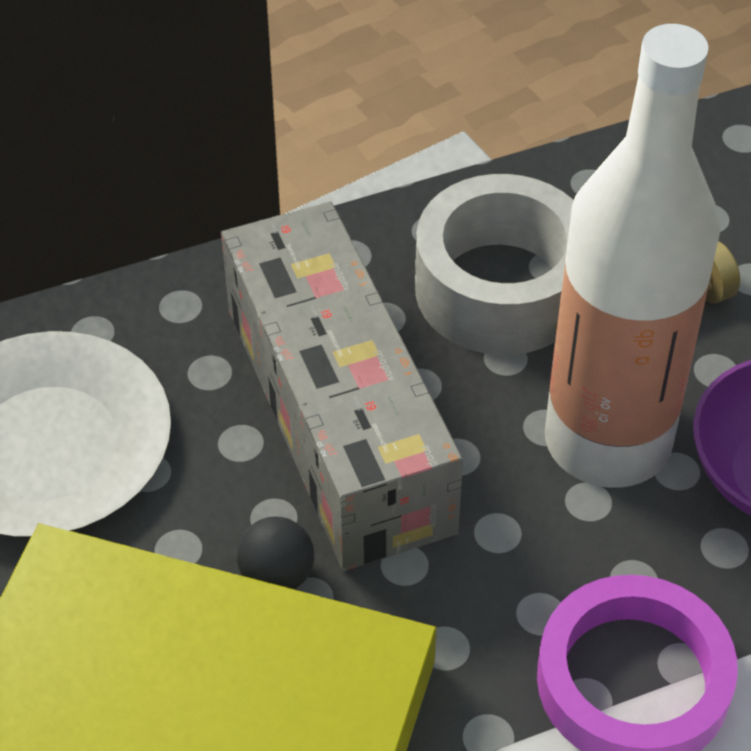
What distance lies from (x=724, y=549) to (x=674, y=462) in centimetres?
6.4

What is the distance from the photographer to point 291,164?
241.2cm

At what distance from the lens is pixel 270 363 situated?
1022mm

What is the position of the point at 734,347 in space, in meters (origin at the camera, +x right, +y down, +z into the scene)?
(0.221, -0.017, 1.094)

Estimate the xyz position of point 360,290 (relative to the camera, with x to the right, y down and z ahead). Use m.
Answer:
(-0.008, -0.049, 1.024)

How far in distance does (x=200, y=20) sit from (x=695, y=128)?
0.429 meters

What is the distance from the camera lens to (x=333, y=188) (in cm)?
238.3

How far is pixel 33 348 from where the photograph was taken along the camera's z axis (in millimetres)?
1075

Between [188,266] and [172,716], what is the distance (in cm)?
34.1

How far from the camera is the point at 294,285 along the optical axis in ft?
3.370

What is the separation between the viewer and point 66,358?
107.4 cm

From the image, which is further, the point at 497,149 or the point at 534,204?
the point at 497,149

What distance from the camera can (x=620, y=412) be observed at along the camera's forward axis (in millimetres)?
973

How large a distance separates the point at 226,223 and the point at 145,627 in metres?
0.731

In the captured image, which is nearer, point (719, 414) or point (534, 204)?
point (719, 414)

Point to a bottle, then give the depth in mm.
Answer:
(635, 280), 888 mm

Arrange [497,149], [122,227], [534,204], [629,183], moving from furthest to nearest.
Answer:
1. [497,149]
2. [122,227]
3. [534,204]
4. [629,183]

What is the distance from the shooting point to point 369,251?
3.752 feet
